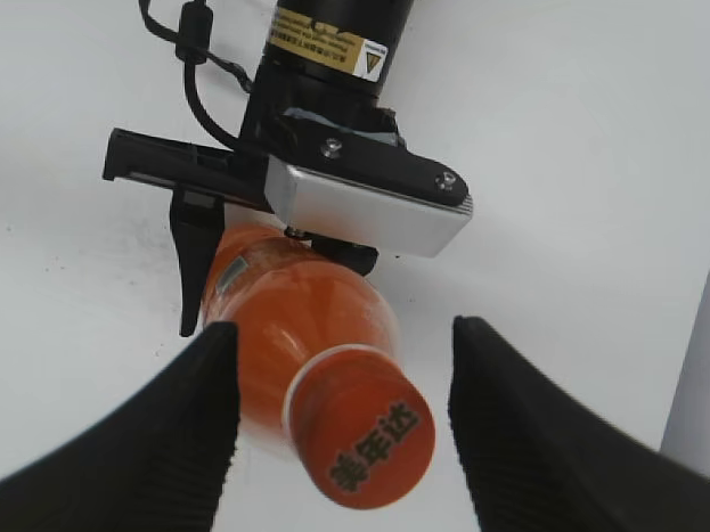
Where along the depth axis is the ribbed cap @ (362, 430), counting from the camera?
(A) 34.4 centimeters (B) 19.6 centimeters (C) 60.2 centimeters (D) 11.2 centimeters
D
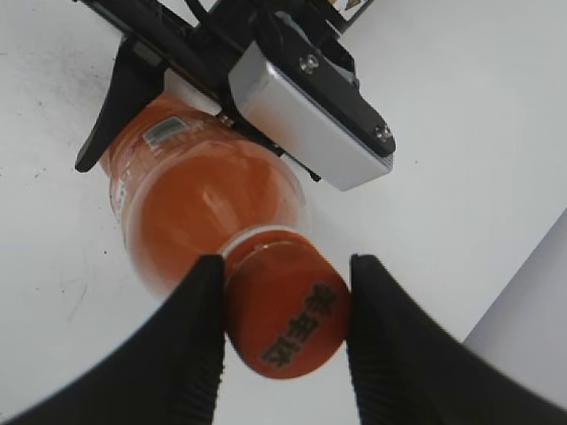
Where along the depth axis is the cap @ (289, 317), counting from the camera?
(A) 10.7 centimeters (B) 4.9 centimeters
A
